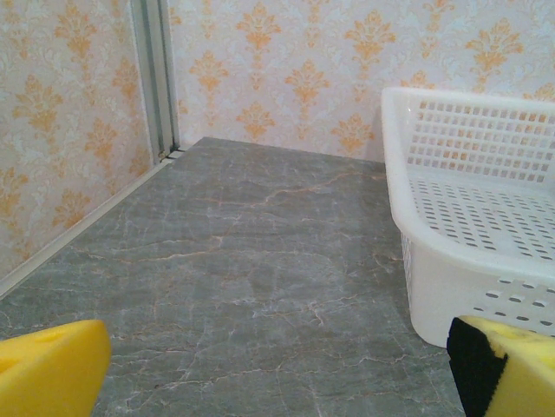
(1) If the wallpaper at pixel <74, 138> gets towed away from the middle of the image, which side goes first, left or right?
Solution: Left
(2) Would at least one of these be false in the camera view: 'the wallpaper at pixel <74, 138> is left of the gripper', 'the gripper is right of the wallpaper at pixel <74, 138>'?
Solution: No
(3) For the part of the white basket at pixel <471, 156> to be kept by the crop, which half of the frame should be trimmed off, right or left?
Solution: Left
